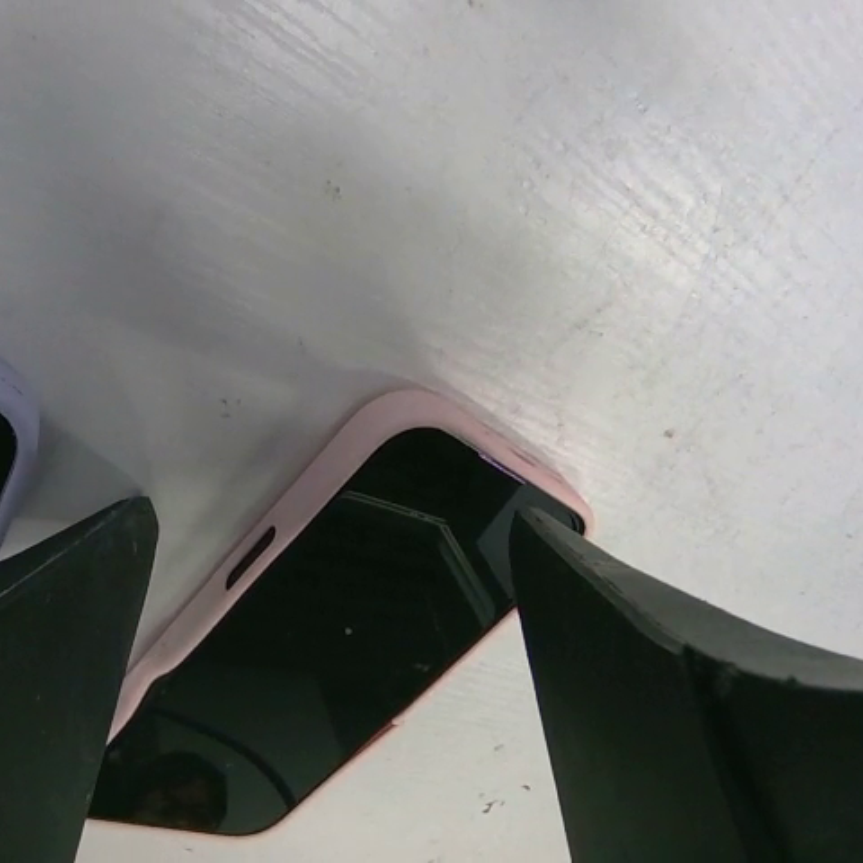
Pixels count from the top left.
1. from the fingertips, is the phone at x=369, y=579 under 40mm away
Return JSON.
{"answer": true}
